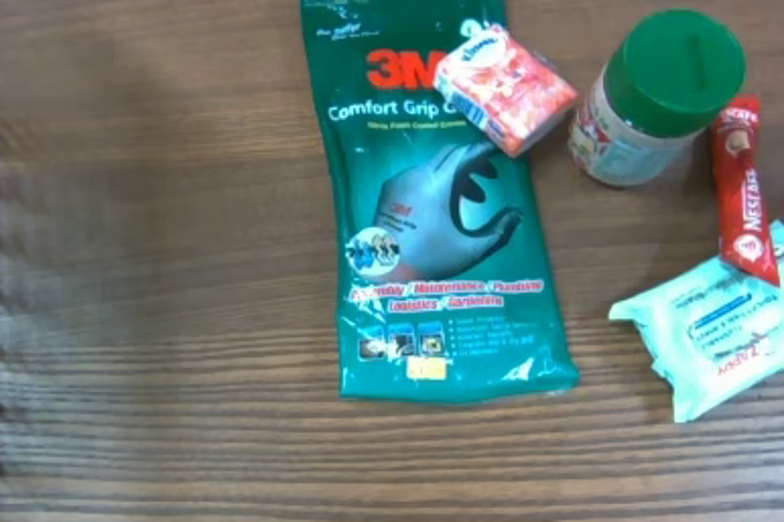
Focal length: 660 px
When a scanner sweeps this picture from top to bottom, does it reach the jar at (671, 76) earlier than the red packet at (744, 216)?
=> yes
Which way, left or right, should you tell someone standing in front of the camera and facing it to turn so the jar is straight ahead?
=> left
